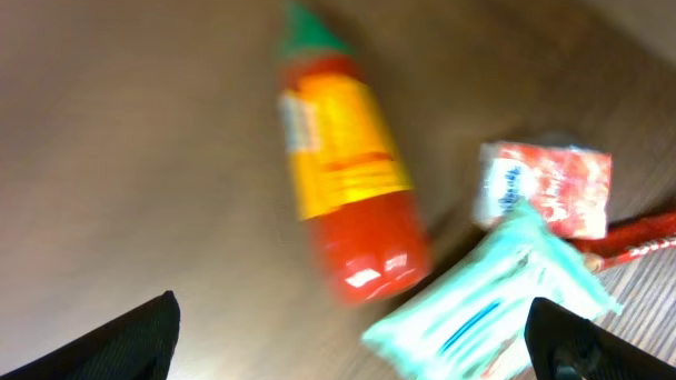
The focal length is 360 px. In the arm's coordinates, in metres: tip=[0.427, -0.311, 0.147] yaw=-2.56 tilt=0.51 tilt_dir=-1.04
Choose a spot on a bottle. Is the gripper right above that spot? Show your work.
Bottle: pixel (357, 209)
Where the gripper would land: (348, 262)
Gap right in the picture ≈ 0.004 m
Gap up in the picture ≈ 0.028 m
Picture right, in the arm's axes = (cos(yaw), sin(yaw)) = (cos(-2.56), sin(-2.56)) = (-0.836, -0.549)
Picture up, in the arm's axes = (-sin(yaw), cos(yaw)) = (0.549, -0.836)
Move = gap right × picture right + gap up × picture up = 0.004 × (-0.836, -0.549) + 0.028 × (0.549, -0.836) = (0.012, -0.026) m
New position = tip + move = (0.427, -0.311) + (0.012, -0.026) = (0.439, -0.337) m
Distance to move = √(0.012² + (-0.026)²) = 0.029 m
Lined up (within 0.02 m)? 0.029 ≥ 0.02, so no
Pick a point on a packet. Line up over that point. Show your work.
Packet: pixel (557, 177)
Where the gripper would land: (348, 262)
Gap right in the picture ≈ 0.129 m
Gap up in the picture ≈ 0.049 m
Picture right, in the arm's axes = (cos(yaw), sin(yaw)) = (cos(-2.56), sin(-2.56)) = (-0.836, -0.549)
Picture up, in the arm's axes = (-sin(yaw), cos(yaw)) = (0.549, -0.836)
Move = gap right × picture right + gap up × picture up = 0.129 × (-0.836, -0.549) + 0.049 × (0.549, -0.836) = (-0.081, -0.112) m
New position = tip + move = (0.427, -0.311) + (-0.081, -0.112) = (0.346, -0.423) m
Distance to move = √((-0.081)² + (-0.112)²) = 0.138 m
Lined up already (within 0.02 m)? 0.138 ≥ 0.02, so no
